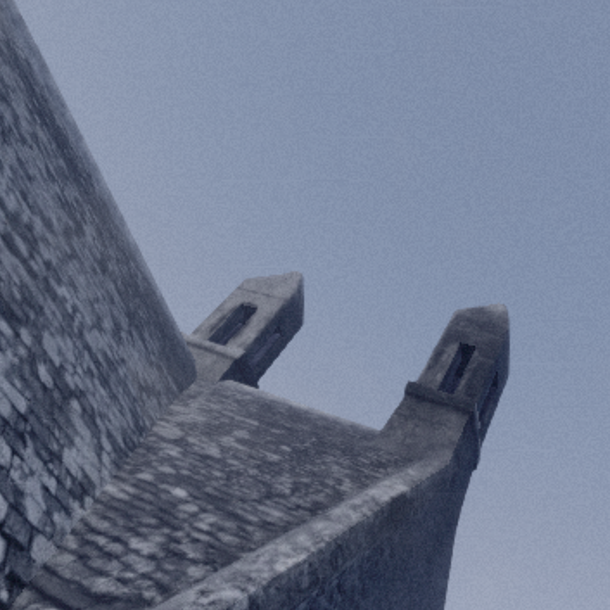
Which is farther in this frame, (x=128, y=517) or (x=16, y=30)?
(x=16, y=30)

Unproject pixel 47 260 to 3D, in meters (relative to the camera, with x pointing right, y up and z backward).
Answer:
(-2.69, 0.52, -6.41)

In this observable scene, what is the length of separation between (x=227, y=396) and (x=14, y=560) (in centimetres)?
715

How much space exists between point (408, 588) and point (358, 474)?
6.09ft

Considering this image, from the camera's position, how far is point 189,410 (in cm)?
955

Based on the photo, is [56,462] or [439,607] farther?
[439,607]

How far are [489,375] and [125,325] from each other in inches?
257

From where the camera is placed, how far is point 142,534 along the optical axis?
5222 millimetres

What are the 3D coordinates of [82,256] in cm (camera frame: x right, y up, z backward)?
(-278, 66, -759)

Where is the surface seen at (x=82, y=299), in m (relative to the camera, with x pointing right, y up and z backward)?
(-2.57, 0.10, -7.09)

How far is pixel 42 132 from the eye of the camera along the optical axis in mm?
7894

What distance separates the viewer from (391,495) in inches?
268

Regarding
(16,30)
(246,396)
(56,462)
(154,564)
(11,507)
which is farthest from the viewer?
(246,396)

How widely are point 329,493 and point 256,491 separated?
3.05 feet

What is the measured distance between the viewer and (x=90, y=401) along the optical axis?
20.9 ft

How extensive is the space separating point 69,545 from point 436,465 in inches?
214

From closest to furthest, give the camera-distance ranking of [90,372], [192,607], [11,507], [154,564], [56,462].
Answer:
1. [192,607]
2. [11,507]
3. [154,564]
4. [56,462]
5. [90,372]

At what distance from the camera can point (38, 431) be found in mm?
5084

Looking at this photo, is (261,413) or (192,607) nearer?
(192,607)

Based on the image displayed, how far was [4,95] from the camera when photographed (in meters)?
6.87

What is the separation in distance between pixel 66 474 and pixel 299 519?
7.53ft

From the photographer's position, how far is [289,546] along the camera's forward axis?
4.93m

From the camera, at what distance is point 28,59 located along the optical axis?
27.9ft
